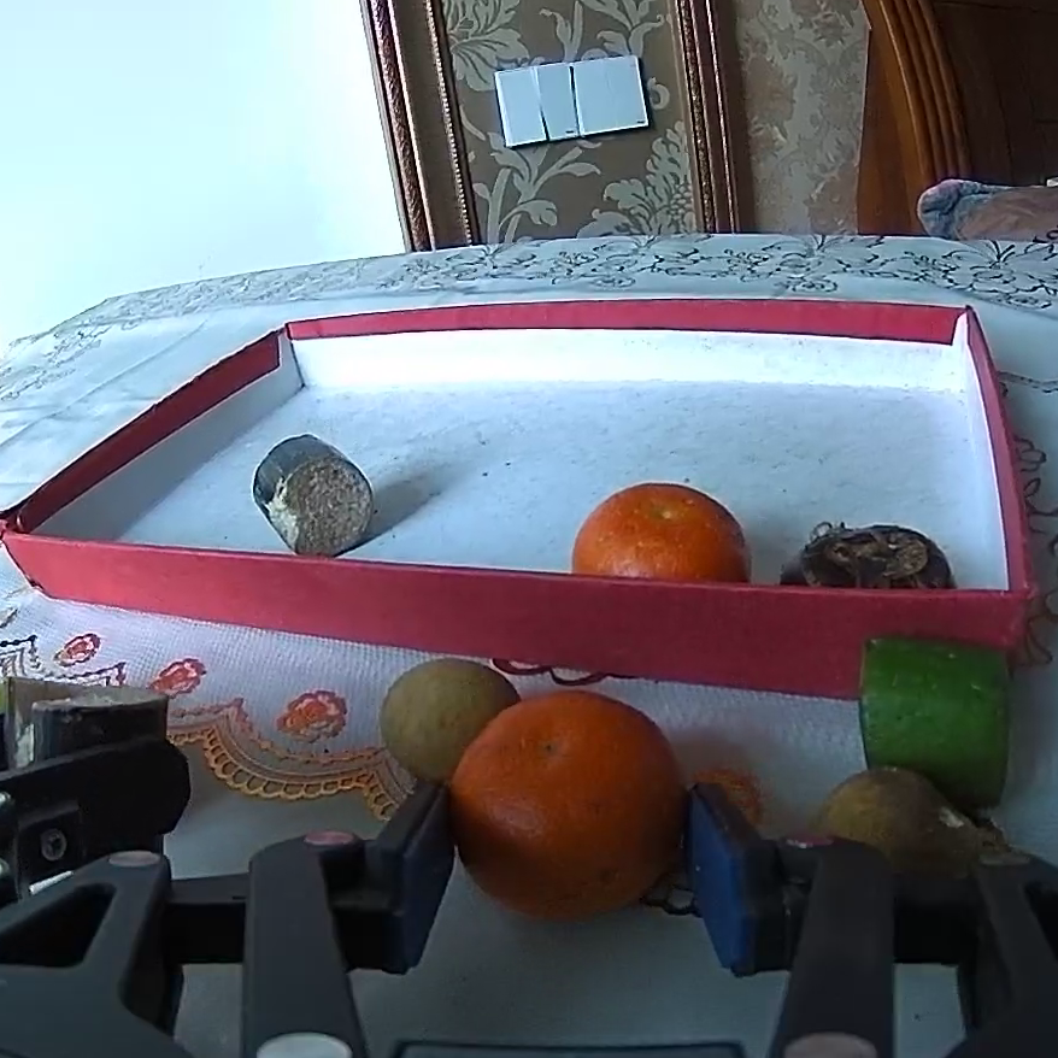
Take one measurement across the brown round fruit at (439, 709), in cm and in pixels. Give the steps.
Real size ≈ 2.8 cm
Edge pixels: (395, 758), (482, 664)
Size in the image = √((482 − 395)² + (758 − 664)²) = 128 px
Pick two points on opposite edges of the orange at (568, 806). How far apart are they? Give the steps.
Real size ≈ 3.7 cm
Edge pixels: (544, 695), (592, 915)
Size in the image = √((592 − 544)² + (915 − 695)²) = 225 px
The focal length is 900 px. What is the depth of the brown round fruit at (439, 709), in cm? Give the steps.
Depth = focal length × real size ÷ size in the image = 900 × 2.8 ÷ 128 = 19.7 cm
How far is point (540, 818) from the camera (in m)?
0.130
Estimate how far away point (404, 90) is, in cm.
84.6
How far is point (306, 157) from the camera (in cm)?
89.0
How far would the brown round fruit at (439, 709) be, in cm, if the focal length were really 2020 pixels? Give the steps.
Depth = focal length × real size ÷ size in the image = 2020 × 2.8 ÷ 128 = 44.2 cm
